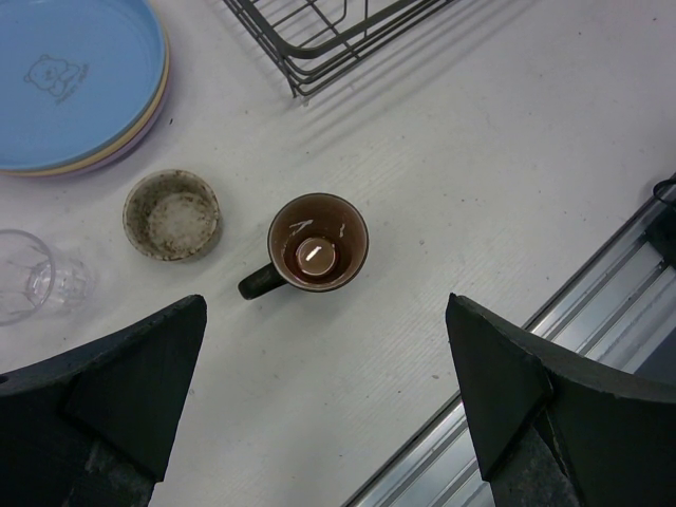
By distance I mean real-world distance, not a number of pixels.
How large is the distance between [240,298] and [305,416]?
0.363ft

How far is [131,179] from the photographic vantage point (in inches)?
13.89

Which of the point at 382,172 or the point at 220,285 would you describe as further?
the point at 382,172

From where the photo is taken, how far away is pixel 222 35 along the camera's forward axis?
38.2cm

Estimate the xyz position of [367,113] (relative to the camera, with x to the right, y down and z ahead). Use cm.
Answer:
(2.1, -13.3, 38.3)

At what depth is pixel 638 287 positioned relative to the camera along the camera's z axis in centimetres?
37.4

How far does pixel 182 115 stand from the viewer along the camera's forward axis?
366 millimetres

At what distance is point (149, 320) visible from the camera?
0.116m

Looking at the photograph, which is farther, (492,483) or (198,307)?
(198,307)

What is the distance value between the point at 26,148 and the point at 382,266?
0.990ft

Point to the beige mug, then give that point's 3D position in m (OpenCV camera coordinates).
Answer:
(172,216), at (-0.144, -0.034, 0.344)

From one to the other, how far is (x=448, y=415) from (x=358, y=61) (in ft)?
1.076

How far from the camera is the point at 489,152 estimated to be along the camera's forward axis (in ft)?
1.272

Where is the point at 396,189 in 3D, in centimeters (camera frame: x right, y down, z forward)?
(4.7, -6.1, 37.3)

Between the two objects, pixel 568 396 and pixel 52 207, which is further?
pixel 52 207

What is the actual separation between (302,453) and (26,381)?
29.0 cm

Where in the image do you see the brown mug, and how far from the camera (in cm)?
(317,245), 35.0 cm

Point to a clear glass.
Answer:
(32,277)

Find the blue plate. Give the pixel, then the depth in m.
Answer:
[74,85], 0.341 m

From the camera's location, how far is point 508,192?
38.3 cm

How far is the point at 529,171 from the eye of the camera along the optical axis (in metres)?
0.388
